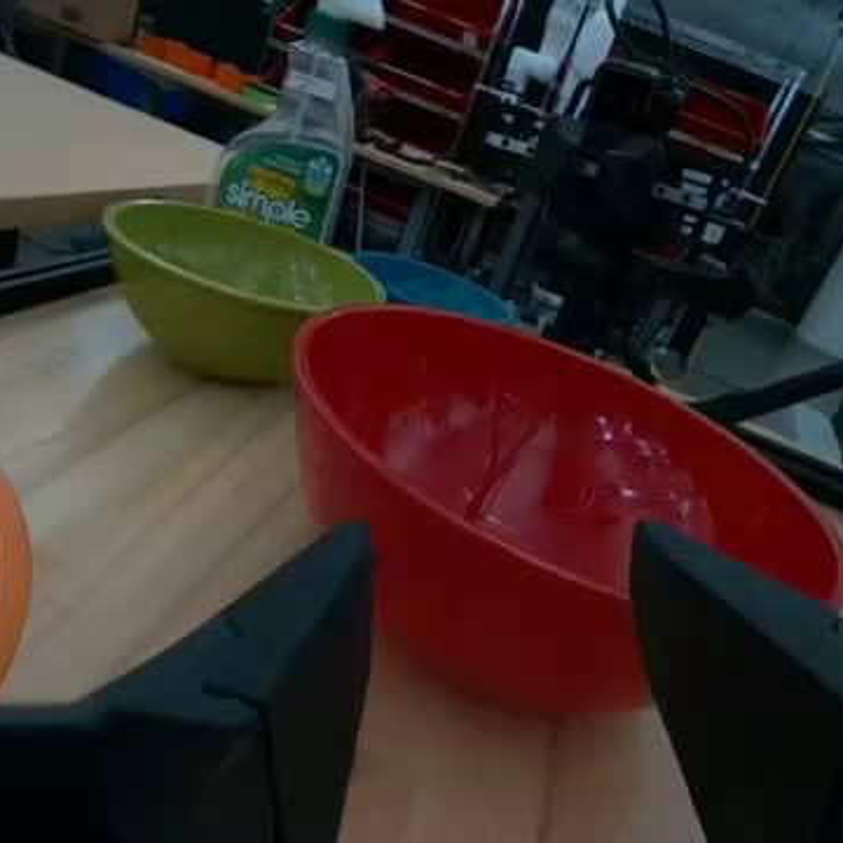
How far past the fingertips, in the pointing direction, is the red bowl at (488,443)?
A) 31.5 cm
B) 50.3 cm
A
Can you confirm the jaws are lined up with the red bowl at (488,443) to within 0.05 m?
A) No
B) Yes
A
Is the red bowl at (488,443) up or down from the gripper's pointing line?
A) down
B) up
A
